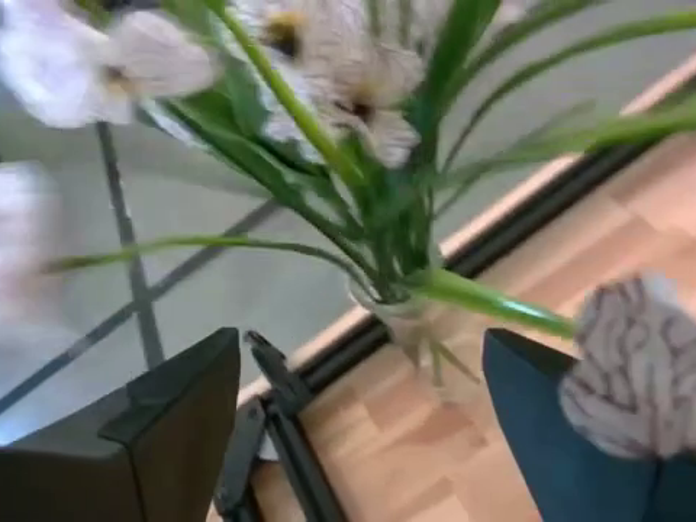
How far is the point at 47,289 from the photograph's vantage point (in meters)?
1.969

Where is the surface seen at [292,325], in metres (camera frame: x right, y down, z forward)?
(-0.170, 0.195, 1.412)

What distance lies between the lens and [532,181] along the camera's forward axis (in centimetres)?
36.2

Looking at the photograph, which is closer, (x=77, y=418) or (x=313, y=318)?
(x=77, y=418)

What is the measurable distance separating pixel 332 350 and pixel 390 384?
0.051 metres

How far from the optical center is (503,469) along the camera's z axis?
284mm

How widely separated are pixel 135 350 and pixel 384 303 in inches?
63.33

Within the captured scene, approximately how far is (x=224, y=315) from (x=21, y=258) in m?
1.343

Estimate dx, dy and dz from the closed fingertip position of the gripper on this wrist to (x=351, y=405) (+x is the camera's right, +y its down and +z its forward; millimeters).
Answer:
(-2, 84, 228)

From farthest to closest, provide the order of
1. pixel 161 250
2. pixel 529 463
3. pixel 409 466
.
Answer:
1. pixel 161 250
2. pixel 409 466
3. pixel 529 463

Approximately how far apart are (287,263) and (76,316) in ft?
3.123

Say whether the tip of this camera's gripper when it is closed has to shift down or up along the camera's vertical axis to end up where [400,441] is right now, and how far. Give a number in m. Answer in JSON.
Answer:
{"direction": "down", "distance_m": 0.100}

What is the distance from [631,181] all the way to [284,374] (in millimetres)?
283

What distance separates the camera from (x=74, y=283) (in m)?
1.916

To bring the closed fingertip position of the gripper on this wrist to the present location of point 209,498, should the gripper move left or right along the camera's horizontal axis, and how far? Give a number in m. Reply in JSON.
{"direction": "left", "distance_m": 0.030}

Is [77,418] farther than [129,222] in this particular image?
No

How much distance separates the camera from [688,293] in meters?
0.295

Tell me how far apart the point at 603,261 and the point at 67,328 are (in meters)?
1.970

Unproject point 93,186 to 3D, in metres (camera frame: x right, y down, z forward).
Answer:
(-1.253, -0.368, 2.235)

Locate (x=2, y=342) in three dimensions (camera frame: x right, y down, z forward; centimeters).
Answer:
(-147.9, 35.0, 190.6)

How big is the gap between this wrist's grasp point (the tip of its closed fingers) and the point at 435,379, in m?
0.227

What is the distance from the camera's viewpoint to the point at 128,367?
5.171 ft

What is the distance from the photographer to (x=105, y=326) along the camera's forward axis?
5.622ft

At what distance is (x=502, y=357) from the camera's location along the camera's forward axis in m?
0.098

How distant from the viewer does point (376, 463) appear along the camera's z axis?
312mm

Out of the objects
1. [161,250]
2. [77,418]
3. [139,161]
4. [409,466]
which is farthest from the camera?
[139,161]

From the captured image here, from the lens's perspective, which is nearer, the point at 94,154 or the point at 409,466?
the point at 409,466
